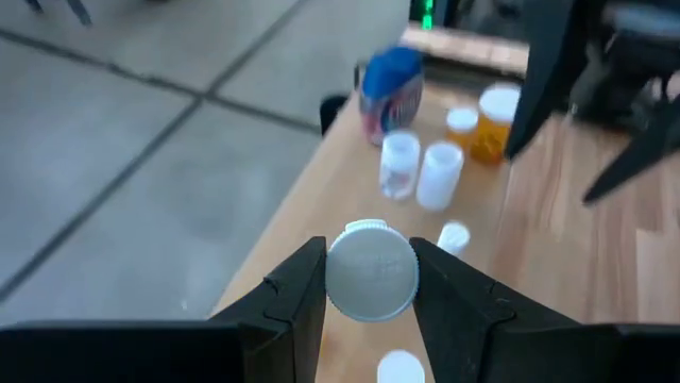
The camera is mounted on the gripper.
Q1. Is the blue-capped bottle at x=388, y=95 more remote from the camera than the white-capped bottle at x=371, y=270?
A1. Yes

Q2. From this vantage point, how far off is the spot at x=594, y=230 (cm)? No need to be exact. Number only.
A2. 46

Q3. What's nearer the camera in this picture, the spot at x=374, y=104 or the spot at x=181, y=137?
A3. spot at x=374, y=104

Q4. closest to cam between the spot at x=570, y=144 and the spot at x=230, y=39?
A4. spot at x=570, y=144

